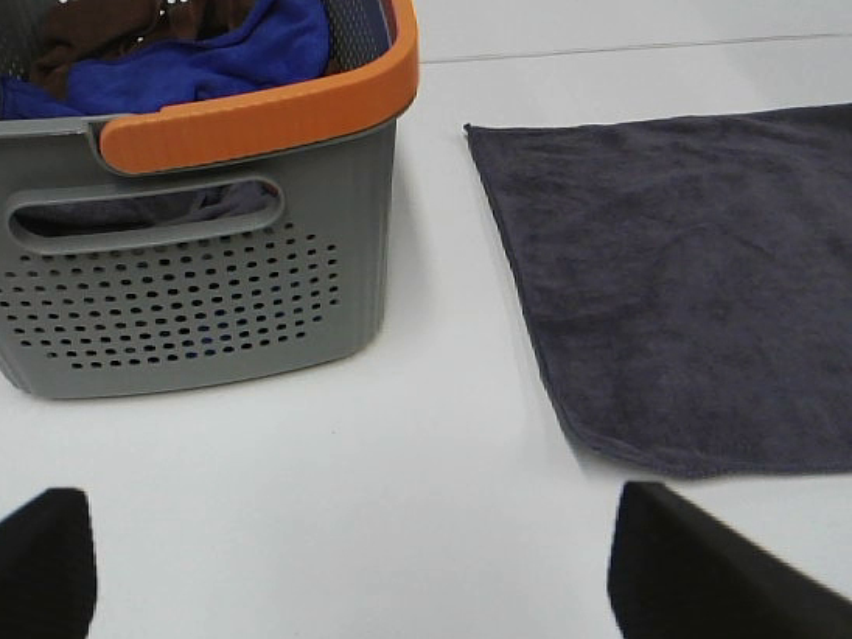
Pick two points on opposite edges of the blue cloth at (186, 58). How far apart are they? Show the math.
Real size ≈ 23.3 cm
Edges: (0, 97), (327, 30)
Size in pixels = √((327 − 0)² + (97 − 30)²) = 334 px
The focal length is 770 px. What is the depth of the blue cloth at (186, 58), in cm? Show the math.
Distance from the camera = focal length × real size / size in pixels = 770 × 23.3 / 334 = 53.7 cm
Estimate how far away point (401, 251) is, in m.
0.533
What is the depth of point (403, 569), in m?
0.377
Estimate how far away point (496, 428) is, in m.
0.431
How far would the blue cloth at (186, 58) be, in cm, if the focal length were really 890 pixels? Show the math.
Distance from the camera = focal length × real size / size in pixels = 890 × 23.3 / 334 = 62.1 cm
